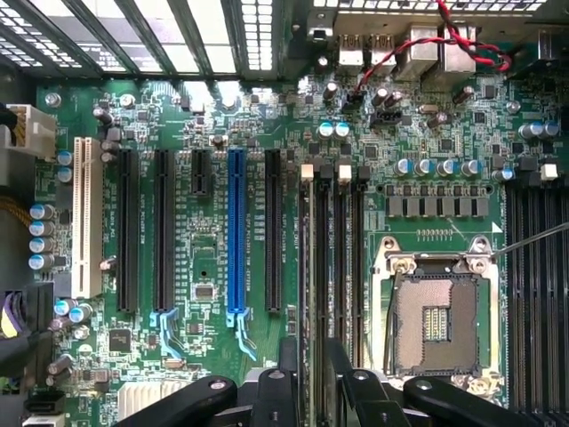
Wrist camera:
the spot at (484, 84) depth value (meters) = 0.21
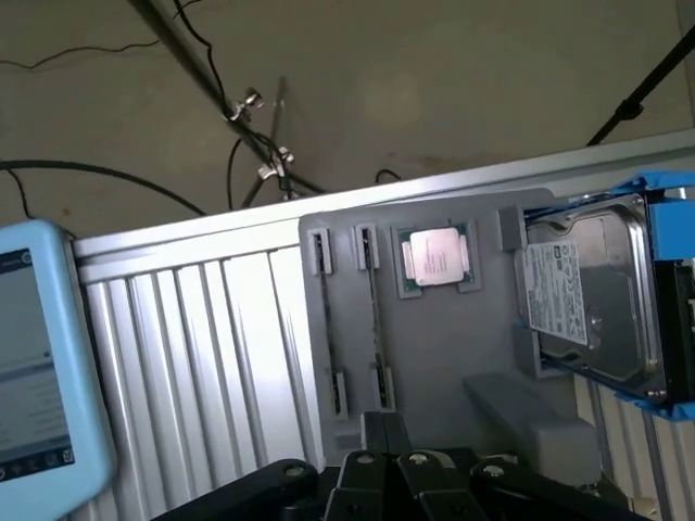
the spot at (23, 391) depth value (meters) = 0.31
